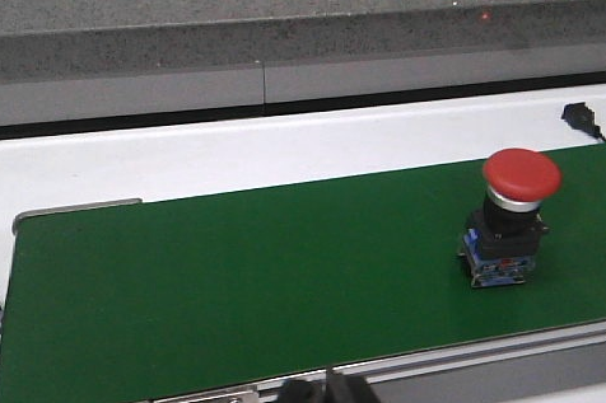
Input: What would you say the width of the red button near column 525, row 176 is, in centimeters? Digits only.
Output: 4
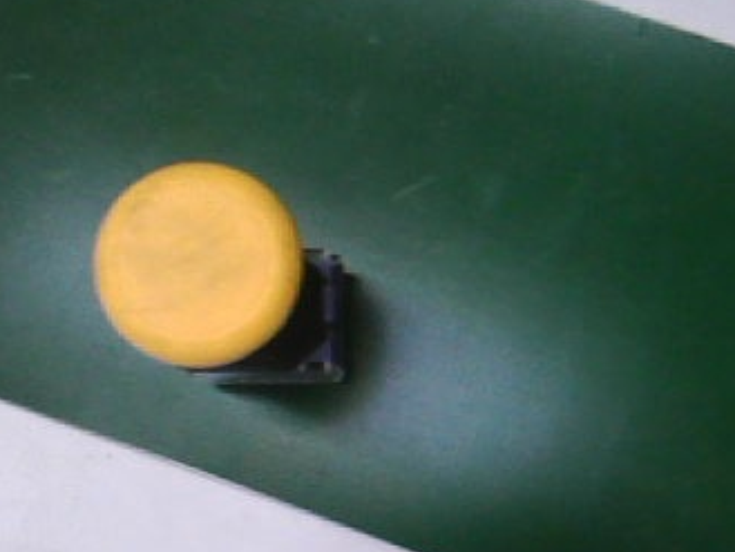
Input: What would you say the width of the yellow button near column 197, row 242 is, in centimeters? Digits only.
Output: 3
